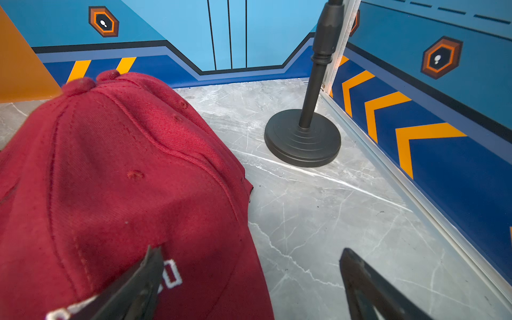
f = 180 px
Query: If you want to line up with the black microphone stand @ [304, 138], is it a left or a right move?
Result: Right, that's it.
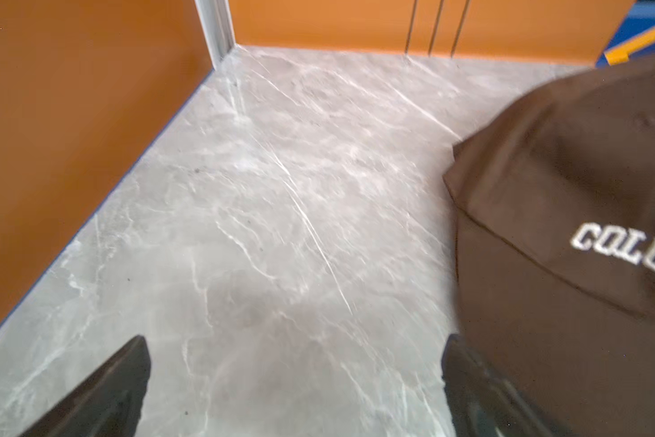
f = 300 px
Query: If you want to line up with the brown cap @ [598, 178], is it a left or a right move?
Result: Right, that's it.
